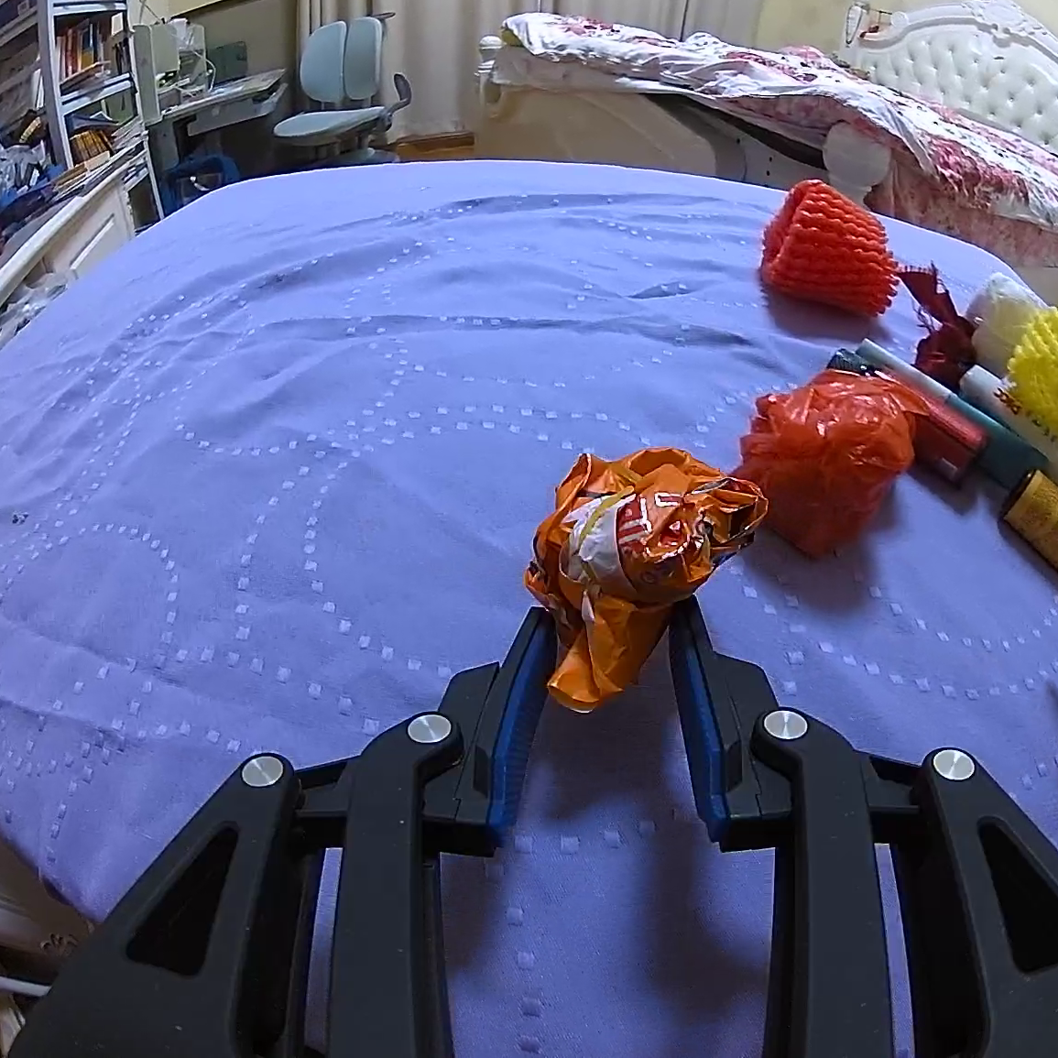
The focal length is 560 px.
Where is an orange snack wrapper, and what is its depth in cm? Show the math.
Pixel: (636, 534)
Edges: (555, 510), (669, 604)
Size in the image = √((669 − 555)² + (604 − 510)²) = 148 px
Physical size ≈ 2.9 cm
Distance = focal length × physical size / size in the image = 560 × 2.9 / 148 = 11.0 cm
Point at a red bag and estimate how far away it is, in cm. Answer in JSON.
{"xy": [823, 448], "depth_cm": 14.2}
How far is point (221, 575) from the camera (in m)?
0.136
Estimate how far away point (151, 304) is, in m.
0.237
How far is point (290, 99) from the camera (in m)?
1.780
